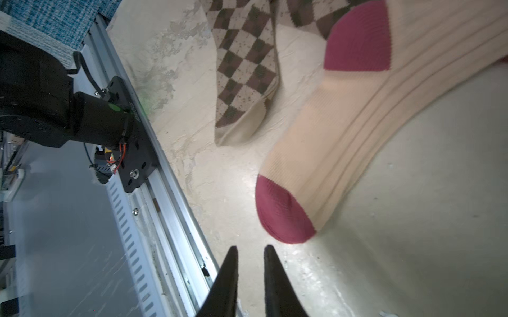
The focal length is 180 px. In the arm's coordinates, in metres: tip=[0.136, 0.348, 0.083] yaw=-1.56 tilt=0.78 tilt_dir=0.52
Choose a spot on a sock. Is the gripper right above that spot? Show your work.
Sock: pixel (404, 50)
Where the gripper would land: (282, 236)
Error right in the picture ≈ 0.097 m
Error up in the picture ≈ 0.134 m
Picture right, in the arm's axes = (cos(yaw), sin(yaw)) = (cos(-1.56), sin(-1.56)) = (0.011, -1.000)
Picture up, in the arm's axes = (-sin(yaw), cos(yaw)) = (1.000, 0.011)
Move = error right × picture right + error up × picture up = 0.097 × (0.011, -1.000) + 0.134 × (1.000, 0.011) = (0.135, -0.096) m
New position = tip + move = (0.136, 0.348) + (0.135, -0.096) = (0.271, 0.252) m
Length of the move = √(0.135² + (-0.096)²) = 0.166 m
Lined up (within 0.02 m)? 0.166 ≥ 0.02, so no
